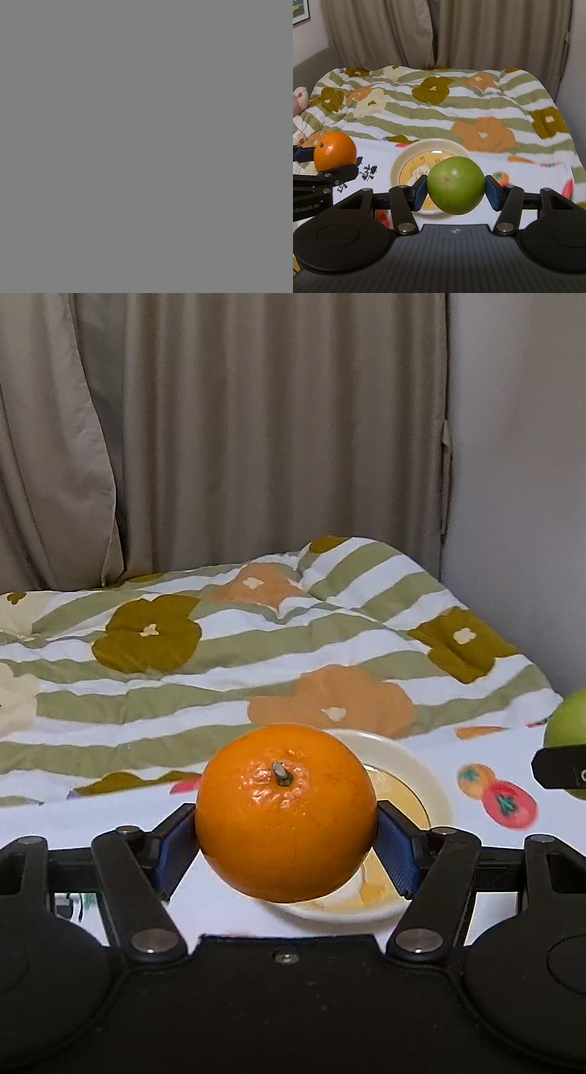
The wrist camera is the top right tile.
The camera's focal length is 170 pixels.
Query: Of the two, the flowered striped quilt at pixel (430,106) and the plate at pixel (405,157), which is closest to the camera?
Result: The plate.
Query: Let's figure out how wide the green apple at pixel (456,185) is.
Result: 4.5 centimetres.
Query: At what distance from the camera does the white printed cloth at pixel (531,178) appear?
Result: 37.8 centimetres.
